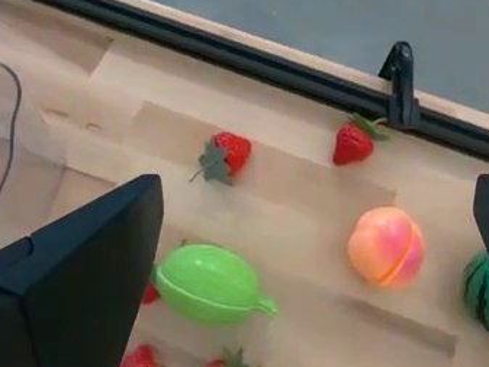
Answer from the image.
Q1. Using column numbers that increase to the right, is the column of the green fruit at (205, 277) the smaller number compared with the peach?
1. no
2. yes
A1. 2

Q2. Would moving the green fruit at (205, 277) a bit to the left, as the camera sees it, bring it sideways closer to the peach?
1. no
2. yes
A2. 1

